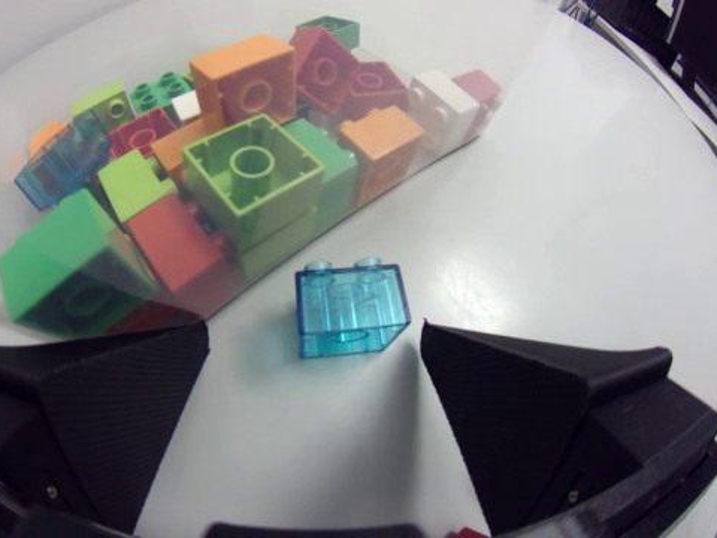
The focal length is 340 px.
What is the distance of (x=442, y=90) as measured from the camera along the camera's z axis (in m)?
0.110

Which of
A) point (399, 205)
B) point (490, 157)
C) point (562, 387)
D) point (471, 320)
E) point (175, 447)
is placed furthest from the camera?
point (490, 157)

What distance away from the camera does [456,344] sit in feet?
0.288

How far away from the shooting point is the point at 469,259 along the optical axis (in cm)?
14.4

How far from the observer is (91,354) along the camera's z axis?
48 mm

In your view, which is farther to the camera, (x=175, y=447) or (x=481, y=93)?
(x=481, y=93)

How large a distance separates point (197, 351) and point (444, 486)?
99 millimetres

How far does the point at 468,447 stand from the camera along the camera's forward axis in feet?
0.255

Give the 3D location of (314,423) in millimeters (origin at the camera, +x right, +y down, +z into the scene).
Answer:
(-13, 52, 105)

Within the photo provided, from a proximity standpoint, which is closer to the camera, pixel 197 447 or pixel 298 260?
pixel 197 447

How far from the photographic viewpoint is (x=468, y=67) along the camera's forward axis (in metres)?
0.107

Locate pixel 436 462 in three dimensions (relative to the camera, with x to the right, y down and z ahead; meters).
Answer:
(0.030, 0.069, 0.105)

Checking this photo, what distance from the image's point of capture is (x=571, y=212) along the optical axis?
0.560 feet

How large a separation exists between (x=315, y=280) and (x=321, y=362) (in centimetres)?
3.6

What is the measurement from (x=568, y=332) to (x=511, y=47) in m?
0.129

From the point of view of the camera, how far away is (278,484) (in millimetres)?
94

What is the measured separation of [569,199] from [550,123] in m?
0.080

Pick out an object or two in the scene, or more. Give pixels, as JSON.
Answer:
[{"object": "untouched clear blue brick", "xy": [351, 311]}]
